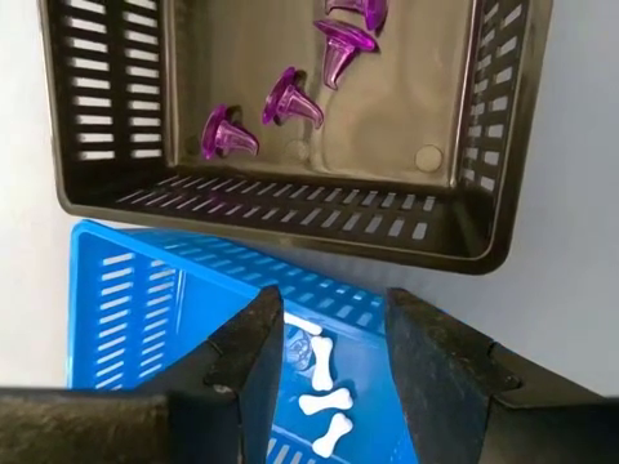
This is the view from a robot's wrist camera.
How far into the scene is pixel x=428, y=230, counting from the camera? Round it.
~13 centimeters.
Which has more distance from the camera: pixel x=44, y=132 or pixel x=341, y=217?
Pixel x=44, y=132.
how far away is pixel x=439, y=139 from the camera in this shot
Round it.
~15 centimeters.
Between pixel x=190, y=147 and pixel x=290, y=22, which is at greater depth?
Pixel x=190, y=147.
